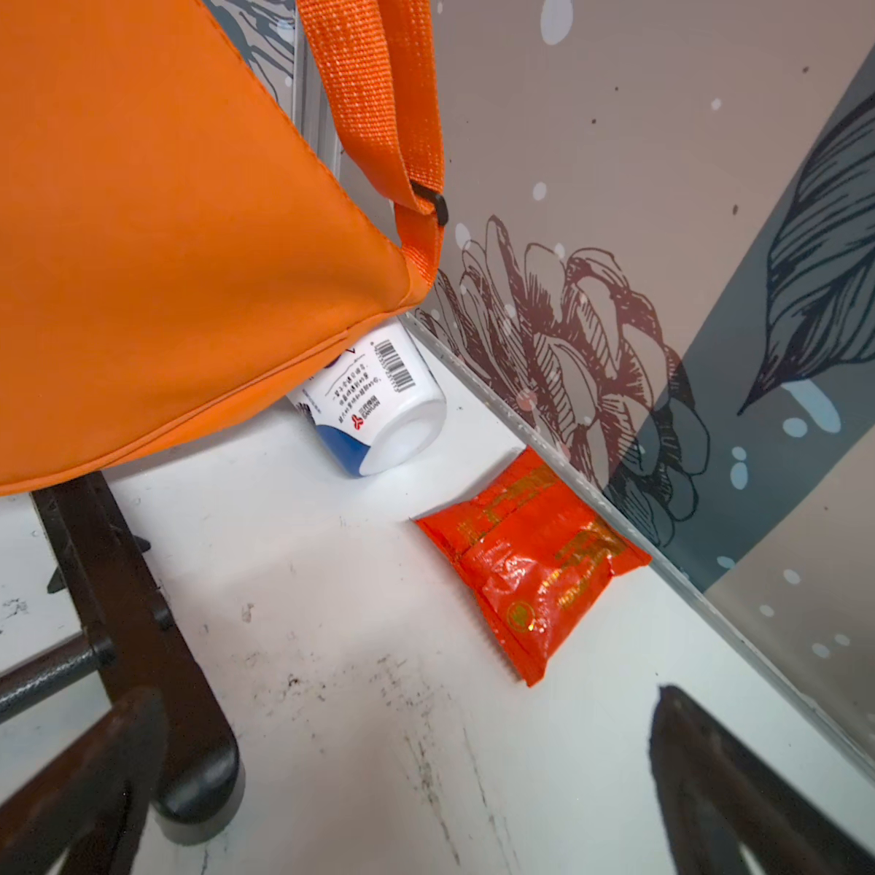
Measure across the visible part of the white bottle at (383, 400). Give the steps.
Actual size ≈ 6.5 cm
Edges: (326, 445), (427, 366)
Size in pixels = √((427 - 326)² + (445 - 366)²) = 128 px
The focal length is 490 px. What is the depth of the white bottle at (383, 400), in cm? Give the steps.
Distance = focal length × actual size / size in pixels = 490 × 6.5 / 128 = 24.9 cm
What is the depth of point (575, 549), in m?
0.24
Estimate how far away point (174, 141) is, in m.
0.13
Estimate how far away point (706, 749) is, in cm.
7.8
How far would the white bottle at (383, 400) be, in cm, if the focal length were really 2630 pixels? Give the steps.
Distance = focal length × actual size / size in pixels = 2630 × 6.5 / 128 = 133.6 cm
